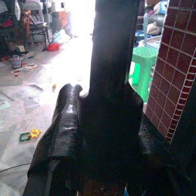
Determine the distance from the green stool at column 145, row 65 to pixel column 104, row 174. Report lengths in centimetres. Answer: 100.9 centimetres.
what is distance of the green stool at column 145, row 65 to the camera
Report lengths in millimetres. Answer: 1008 millimetres.
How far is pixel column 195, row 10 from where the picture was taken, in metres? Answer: 0.327 metres.
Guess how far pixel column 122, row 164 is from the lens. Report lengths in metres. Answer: 0.063 metres.
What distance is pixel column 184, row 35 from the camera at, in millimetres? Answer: 363 millimetres.
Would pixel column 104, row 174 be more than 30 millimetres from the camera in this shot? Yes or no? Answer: Yes.
